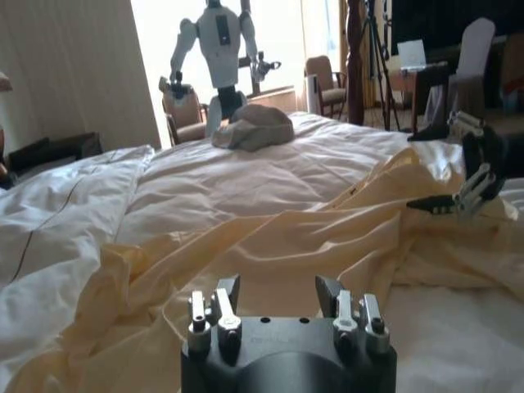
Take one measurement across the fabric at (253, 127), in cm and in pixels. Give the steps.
Actual span ≈ 45.5 cm
Edge pixels: (212, 138), (288, 118)
Span in pixels = √((288 - 212)² + (138 - 118)²) = 79 px
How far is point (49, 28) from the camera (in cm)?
272.1
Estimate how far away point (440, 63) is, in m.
3.286
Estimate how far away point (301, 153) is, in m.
1.013
